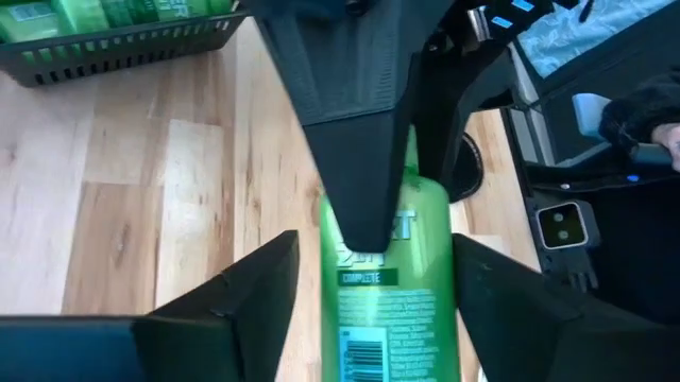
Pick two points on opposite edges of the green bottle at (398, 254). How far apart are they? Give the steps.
True size: about 3.7 cm
Edges: (321, 256), (452, 254)
Size in pixels = sqrt((452 - 321)^2 + (256 - 254)^2) = 131 px
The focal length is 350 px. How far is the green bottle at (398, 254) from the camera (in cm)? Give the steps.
Distance from the camera = focal length * true size / size in pixels = 350 * 3.7 / 131 = 9.9 cm
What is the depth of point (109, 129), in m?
0.215
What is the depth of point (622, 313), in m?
0.060
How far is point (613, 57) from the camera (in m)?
1.775
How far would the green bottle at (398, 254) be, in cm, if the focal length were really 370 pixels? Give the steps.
Distance from the camera = focal length * true size / size in pixels = 370 * 3.7 / 131 = 10.5 cm
